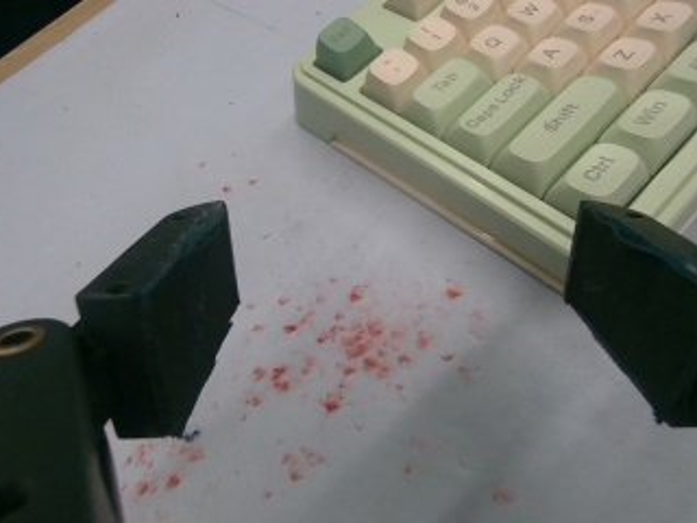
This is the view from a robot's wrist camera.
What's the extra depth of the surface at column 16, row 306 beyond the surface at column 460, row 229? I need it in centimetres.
5.0 centimetres
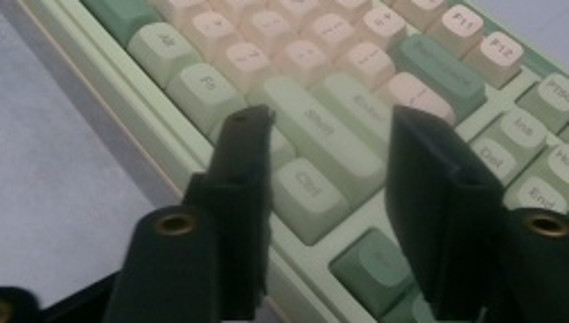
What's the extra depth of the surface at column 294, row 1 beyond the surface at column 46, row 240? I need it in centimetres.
4.3 centimetres
